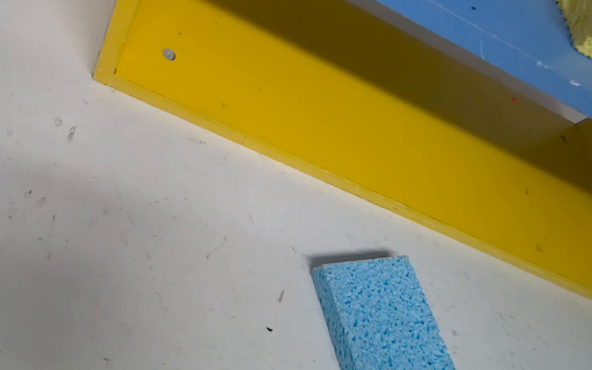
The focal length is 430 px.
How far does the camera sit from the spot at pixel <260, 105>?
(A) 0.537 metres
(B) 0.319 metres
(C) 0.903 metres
(B) 0.319 metres
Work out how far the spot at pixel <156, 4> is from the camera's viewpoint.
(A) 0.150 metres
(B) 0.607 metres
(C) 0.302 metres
(C) 0.302 metres
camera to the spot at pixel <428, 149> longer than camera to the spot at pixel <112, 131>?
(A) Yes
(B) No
(A) Yes
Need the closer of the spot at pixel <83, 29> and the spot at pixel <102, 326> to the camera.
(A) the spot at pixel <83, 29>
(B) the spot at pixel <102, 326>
(B) the spot at pixel <102, 326>
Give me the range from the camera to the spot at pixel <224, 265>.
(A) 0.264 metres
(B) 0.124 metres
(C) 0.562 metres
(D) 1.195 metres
(A) 0.264 metres
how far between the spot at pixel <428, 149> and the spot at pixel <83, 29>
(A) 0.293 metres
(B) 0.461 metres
(A) 0.293 metres
